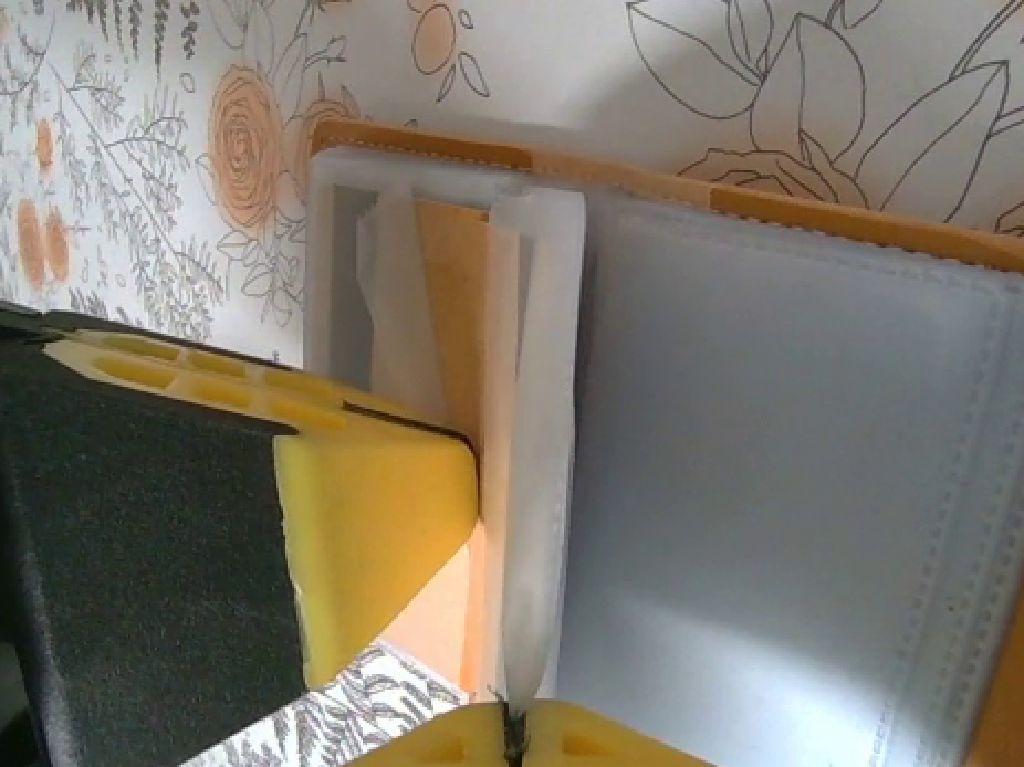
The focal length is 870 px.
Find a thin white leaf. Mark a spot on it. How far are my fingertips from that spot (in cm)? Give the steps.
Where the fingertips would meet: pixel (512, 746), depth: about 9.3 cm
Thin white leaf: pixel (921, 164), depth: about 9.7 cm
Ahead = object depth - fingertip depth = 9.7 - 9.3 = 0.4 cm
Right of the fingertips: about 4.6 cm
Down from the fingertips: about -6.4 cm
Straight-line distance = sqrt(ahead^2 + right^2 + down^2) = sqrt(0.4^2 + 4.6^2 + (-6.4)^2) = 7.9 cm
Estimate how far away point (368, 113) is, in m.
0.174
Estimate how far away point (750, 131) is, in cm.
11.2
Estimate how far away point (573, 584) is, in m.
0.136
